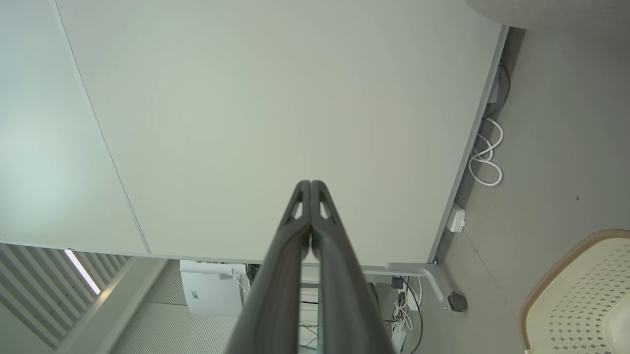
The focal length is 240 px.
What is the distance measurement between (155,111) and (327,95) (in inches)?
19.82

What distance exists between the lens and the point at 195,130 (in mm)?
724

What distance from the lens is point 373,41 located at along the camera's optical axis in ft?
1.956

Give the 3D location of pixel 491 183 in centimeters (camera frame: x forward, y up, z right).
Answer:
(71.4, -2.5, 53.9)

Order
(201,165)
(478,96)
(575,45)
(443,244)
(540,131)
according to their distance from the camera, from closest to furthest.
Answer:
(575,45) < (540,131) < (478,96) < (201,165) < (443,244)

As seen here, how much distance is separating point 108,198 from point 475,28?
4.169ft

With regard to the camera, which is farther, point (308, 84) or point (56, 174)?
point (56, 174)

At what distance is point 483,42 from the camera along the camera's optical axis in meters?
0.587

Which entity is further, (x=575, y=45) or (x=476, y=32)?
(x=476, y=32)

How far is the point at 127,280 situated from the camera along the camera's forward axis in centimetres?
239.5

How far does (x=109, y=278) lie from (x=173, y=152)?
2601 mm

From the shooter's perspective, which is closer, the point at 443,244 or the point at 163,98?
the point at 163,98

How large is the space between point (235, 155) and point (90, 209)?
647mm

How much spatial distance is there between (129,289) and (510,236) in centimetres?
318.1

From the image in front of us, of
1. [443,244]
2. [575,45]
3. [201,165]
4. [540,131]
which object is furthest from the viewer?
[443,244]

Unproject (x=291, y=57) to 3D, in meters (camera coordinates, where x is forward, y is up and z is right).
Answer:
(0.621, 0.304, -0.058)

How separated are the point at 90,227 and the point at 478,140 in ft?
4.870

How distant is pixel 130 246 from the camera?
3.209 ft

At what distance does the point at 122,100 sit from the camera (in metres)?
0.679

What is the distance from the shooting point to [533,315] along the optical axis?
39.4cm

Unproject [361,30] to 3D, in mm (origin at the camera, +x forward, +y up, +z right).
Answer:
(585, 356, 118)

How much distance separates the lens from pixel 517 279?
0.605 metres

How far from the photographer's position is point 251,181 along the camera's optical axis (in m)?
0.810
